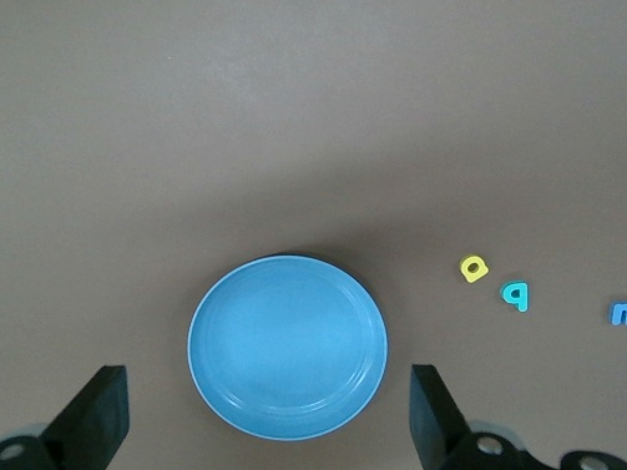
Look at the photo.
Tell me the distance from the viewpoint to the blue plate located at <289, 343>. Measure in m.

0.495

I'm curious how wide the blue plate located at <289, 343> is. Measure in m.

0.196

